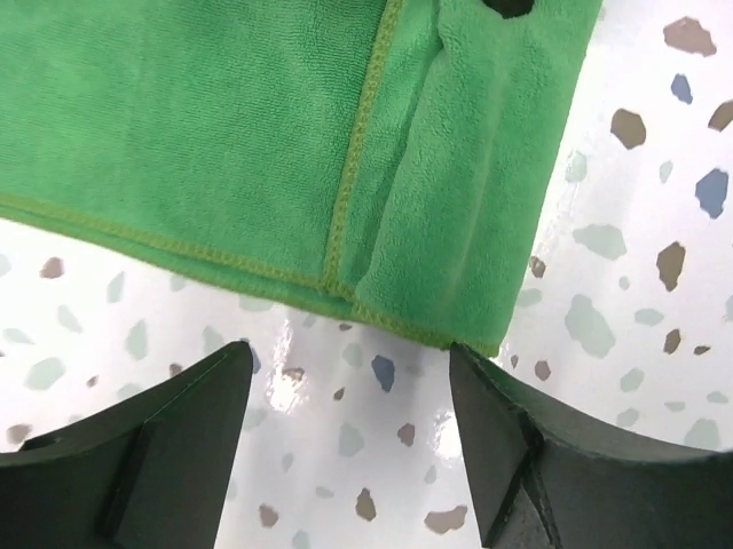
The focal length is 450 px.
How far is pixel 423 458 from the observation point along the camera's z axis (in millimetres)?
193

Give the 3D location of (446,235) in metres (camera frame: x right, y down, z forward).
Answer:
(0.025, -0.015, 0.156)

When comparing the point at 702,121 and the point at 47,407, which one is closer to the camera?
the point at 702,121

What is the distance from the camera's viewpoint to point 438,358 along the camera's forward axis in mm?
187

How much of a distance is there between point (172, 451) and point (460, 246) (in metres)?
0.109

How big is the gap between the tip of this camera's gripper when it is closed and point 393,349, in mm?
43

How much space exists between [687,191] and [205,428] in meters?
0.192

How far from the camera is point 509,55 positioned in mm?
154

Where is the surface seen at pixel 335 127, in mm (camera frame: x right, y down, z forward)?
(-15, -59, 173)

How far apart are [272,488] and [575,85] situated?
0.207m

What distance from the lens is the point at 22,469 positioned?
51 millimetres

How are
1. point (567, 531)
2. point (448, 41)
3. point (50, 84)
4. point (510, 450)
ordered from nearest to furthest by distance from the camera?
point (567, 531) → point (510, 450) → point (448, 41) → point (50, 84)

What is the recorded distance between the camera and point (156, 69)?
17.8cm

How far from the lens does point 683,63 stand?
0.169 m

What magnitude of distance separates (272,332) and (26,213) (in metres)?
0.115

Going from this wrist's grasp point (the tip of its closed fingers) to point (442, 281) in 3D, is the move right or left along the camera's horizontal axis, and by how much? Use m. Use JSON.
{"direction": "right", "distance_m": 0.032}

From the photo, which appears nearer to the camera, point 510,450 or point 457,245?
point 510,450

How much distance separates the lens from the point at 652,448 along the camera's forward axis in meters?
0.066

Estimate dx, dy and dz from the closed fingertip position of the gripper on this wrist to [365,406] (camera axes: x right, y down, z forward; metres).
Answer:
(0.005, 0.031, 0.043)

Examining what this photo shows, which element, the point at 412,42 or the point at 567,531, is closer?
the point at 567,531

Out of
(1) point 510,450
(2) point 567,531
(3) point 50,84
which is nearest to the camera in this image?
(2) point 567,531

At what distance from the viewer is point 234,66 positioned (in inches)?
6.83

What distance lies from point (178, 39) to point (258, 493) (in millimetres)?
195

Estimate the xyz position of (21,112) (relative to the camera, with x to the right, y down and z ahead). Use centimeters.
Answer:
(-14.5, -6.8, 18.2)

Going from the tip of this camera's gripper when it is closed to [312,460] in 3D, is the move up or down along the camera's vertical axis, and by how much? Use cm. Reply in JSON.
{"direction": "down", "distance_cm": 5.6}

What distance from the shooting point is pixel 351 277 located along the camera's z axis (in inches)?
7.00

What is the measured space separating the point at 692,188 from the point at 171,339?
223mm
